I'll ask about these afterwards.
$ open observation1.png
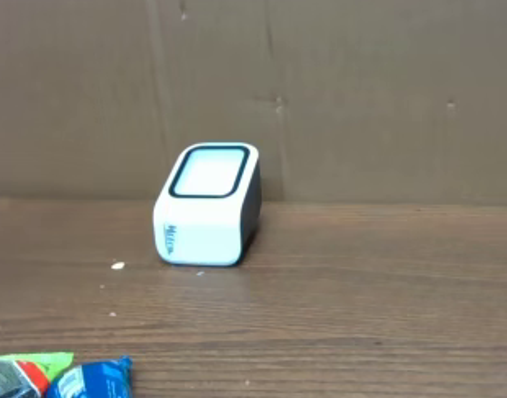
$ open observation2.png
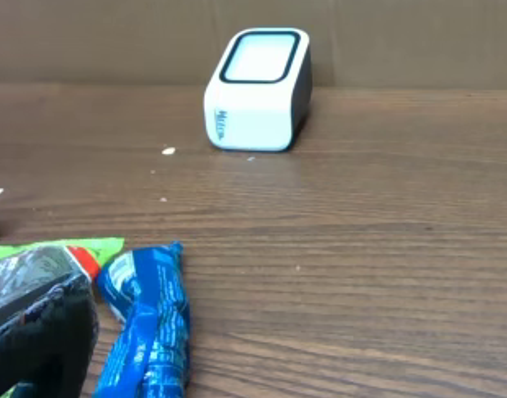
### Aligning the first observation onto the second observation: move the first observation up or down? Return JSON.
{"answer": "up"}

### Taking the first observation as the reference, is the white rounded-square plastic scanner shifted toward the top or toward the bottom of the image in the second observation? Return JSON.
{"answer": "toward the top"}

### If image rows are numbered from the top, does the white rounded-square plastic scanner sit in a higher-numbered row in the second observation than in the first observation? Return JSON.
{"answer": "no"}

